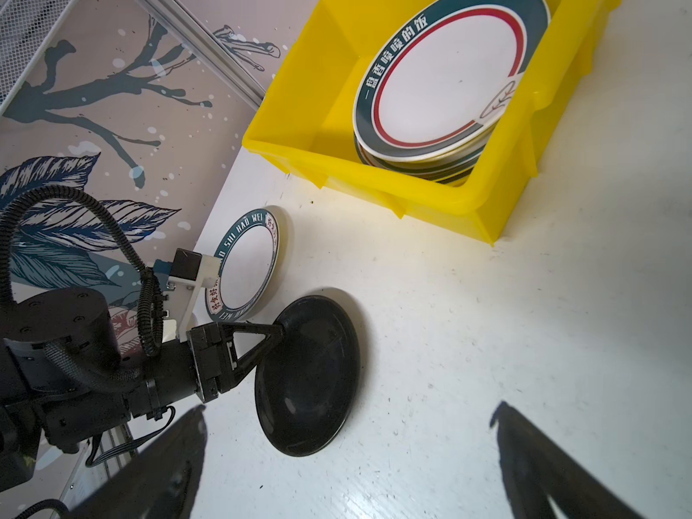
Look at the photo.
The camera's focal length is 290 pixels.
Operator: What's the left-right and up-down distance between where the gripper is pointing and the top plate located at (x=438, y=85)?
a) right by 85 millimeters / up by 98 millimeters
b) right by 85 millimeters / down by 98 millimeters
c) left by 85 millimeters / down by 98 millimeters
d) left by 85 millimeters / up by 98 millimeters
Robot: a) right by 85 millimeters / up by 98 millimeters
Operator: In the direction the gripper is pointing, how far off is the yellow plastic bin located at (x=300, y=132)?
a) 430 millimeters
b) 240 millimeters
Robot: a) 430 millimeters
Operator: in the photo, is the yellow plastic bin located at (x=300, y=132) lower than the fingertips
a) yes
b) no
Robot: b) no
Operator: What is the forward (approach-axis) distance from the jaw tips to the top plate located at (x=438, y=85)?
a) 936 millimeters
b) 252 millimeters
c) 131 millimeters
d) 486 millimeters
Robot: b) 252 millimeters
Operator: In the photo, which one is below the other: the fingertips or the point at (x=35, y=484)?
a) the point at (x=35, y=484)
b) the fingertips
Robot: a) the point at (x=35, y=484)
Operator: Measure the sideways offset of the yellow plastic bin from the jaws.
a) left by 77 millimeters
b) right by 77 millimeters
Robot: a) left by 77 millimeters
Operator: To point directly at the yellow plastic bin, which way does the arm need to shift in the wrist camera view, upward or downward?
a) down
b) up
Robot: b) up
